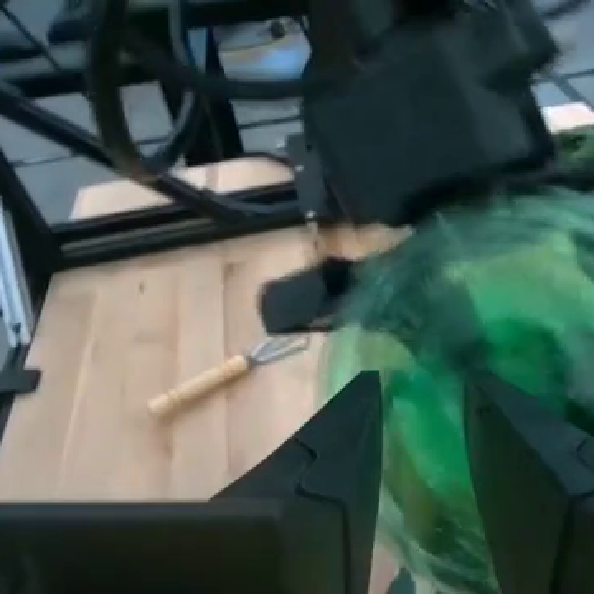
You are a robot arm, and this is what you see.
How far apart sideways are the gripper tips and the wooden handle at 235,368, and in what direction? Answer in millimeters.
left by 140 millimeters
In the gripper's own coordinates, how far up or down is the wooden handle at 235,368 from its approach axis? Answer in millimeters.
down by 174 millimeters
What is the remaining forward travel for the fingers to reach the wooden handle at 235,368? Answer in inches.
13.3 inches
